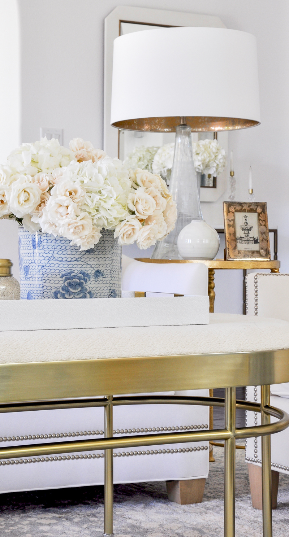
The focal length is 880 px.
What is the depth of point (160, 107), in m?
2.858
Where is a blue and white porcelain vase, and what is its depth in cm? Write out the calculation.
Pixel: (68, 267)
Edges: (20, 263), (121, 271)
Span in the image = √((121 − 20)² + (271 − 263)²) = 101 px
True span ≈ 21.0 cm
Distance from the camera = focal length × true span / span in the image = 880 × 21.0 / 101 = 183.0 cm
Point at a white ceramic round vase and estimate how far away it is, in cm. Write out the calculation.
Pixel: (198, 241)
Edges: (177, 239), (219, 243)
Span in the image = √((219 − 177)² + (243 − 239)²) = 42 px
True span ≈ 13.7 cm
Distance from the camera = focal length × true span / span in the image = 880 × 13.7 / 42 = 287.0 cm
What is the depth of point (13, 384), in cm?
160.5
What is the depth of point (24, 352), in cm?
161.7
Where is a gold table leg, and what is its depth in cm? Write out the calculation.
Pixel: (211, 310)
Edges: (211, 268), (211, 462)
Span in the image = 462 − 268 = 194 px
True span ≈ 64.8 cm
Distance from the camera = focal length × true span / span in the image = 880 × 64.8 / 194 = 293.9 cm
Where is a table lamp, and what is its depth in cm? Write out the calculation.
Pixel: (185, 105)
Edges: (185, 28), (186, 257)
Span in the image = √((186 − 185)² + (257 − 28)²) = 229 px
True span ≈ 74.8 cm
Distance from the camera = focal length × true span / span in the image = 880 × 74.8 / 229 = 287.4 cm
